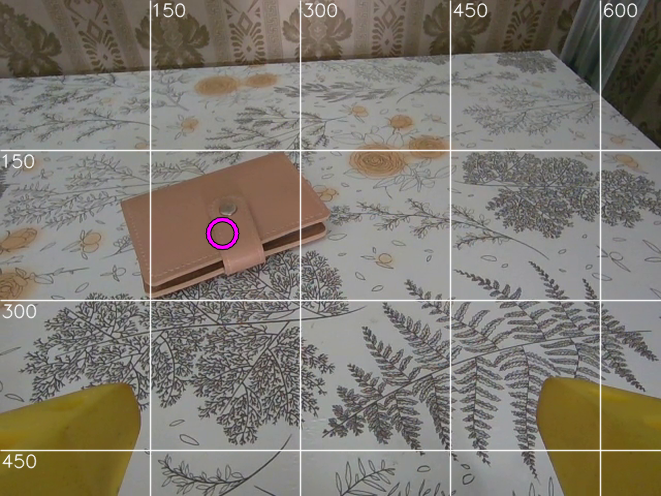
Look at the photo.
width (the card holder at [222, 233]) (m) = 0.10
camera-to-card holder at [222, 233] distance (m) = 0.21
